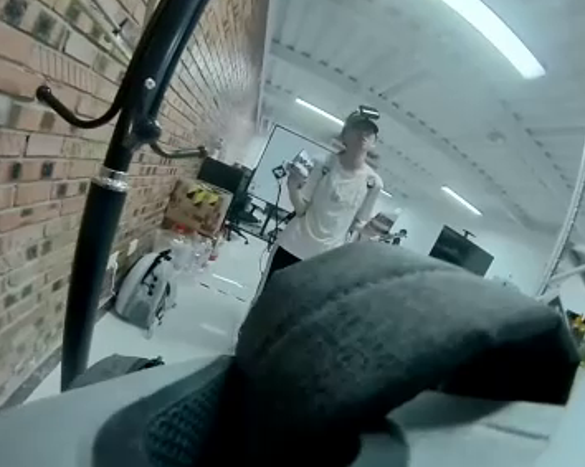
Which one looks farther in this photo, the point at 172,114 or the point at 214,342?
the point at 214,342

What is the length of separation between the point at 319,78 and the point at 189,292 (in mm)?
3283

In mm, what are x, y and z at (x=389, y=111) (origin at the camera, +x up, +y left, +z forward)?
(1768, -1451, 3443)

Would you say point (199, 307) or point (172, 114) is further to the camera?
point (199, 307)

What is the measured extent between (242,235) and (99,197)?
3865 millimetres

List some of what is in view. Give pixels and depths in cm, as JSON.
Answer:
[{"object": "coat rack", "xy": [129, 134], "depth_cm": 23.5}]

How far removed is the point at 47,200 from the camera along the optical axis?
451 mm

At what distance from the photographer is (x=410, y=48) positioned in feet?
6.97

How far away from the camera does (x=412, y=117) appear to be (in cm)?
350.3

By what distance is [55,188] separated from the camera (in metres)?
0.47

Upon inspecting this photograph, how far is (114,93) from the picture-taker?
554mm

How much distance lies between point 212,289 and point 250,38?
2.16 m

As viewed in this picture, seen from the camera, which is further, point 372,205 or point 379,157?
point 379,157

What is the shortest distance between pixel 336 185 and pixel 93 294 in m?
1.32

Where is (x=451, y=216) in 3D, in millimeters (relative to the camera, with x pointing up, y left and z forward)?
(304, -2915, 4324)

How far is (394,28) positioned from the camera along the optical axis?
1958 mm

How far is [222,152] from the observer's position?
2.56 m

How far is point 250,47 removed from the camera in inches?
71.71
